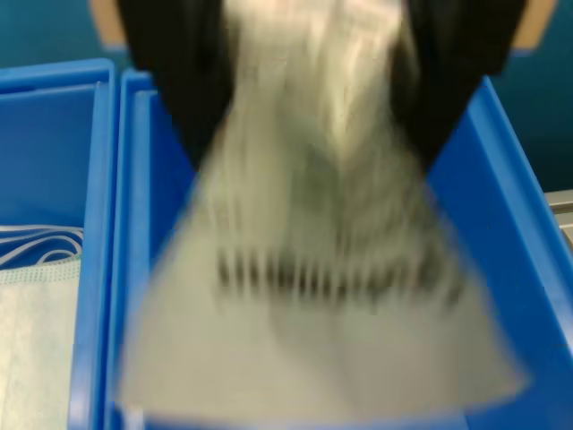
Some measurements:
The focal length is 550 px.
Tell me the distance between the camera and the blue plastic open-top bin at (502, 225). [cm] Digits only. 20.7
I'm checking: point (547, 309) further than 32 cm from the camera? No
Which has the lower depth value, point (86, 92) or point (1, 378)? point (86, 92)
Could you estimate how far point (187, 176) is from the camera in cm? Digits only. 27.5
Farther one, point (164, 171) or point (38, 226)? point (38, 226)
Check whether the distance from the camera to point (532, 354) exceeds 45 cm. No
